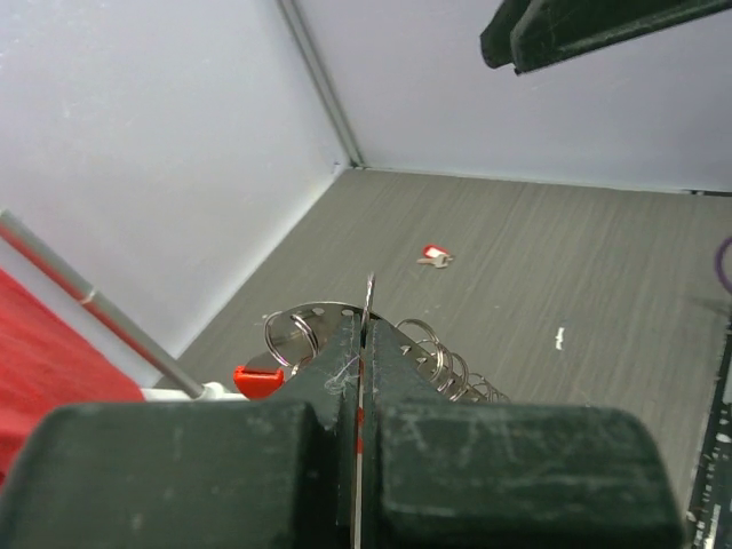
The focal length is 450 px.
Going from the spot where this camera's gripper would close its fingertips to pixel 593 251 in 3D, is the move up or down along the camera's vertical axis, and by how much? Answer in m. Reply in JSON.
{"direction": "up", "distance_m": 0.051}

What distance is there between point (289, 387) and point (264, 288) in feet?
2.394

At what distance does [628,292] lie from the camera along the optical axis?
539 mm

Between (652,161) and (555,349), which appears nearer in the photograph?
(555,349)

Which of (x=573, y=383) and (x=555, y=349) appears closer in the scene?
(x=573, y=383)

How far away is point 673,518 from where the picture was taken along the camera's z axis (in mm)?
31

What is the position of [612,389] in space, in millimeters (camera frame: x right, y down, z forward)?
(260, 119, 469)

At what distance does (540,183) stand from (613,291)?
0.811 ft

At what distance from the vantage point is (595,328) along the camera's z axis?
52.2cm

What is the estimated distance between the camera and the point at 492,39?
17.4 cm

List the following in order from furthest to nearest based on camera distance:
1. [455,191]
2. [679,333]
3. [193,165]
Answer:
[455,191] > [193,165] > [679,333]

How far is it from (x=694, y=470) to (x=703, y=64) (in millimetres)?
465

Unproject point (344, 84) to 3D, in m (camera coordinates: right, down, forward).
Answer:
(-0.042, -0.377, 0.873)

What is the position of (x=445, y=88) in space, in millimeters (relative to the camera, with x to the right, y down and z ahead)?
(134, -318, 756)

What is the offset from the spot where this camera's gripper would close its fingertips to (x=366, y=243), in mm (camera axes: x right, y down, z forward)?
(3, -76, 634)

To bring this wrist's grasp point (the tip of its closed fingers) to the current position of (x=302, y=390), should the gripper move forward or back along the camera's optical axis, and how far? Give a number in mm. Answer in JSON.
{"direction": "back", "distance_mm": 64}

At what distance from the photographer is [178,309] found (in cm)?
77.2

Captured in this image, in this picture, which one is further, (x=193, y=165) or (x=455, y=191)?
(x=455, y=191)

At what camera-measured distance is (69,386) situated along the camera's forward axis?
417 millimetres

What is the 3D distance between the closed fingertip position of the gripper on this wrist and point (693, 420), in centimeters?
43.4

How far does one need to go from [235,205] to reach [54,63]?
1.076 feet

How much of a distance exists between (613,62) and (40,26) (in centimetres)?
73.5

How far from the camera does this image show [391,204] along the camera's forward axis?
834mm

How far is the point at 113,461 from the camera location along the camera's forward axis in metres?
0.033

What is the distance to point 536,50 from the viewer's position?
139 millimetres

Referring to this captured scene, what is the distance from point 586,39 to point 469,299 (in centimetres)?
49.9

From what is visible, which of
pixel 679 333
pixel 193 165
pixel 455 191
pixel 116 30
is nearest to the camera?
pixel 679 333
